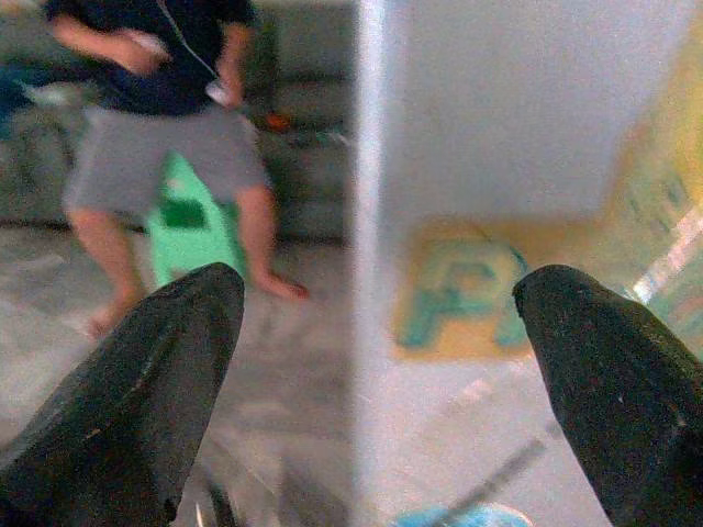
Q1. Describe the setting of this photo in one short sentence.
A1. It is a room with a grey floor, seen beside a pale surface with a coloured print.

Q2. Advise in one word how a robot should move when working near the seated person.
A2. Slowly

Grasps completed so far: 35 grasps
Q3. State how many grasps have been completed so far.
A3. 35 grasps

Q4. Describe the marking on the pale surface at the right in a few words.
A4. A green letter-like shape on yellow

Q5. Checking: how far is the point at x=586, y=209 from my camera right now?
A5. 12.7cm

